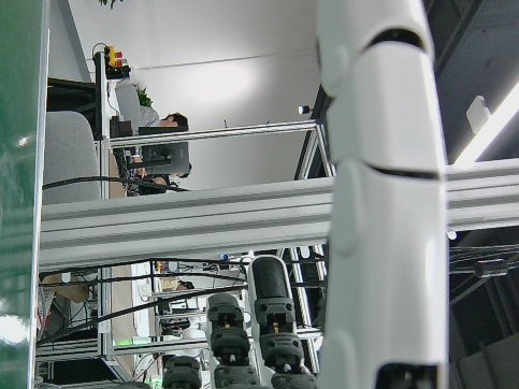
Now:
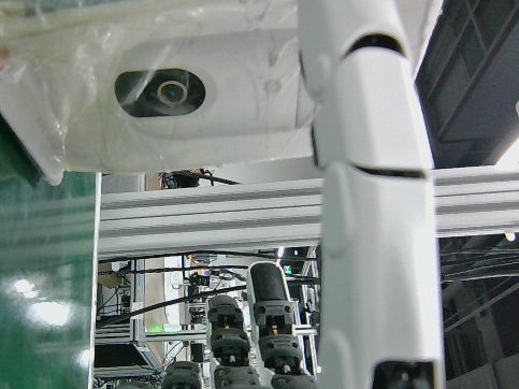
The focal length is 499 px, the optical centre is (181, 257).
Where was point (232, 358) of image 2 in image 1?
on the gripper
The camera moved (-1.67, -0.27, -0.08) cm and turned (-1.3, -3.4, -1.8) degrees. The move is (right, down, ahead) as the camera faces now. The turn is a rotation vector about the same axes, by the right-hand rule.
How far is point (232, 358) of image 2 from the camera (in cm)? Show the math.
In image 1: it moves with the camera, so can't triangulate
Estimated depth ~ 22.8 cm
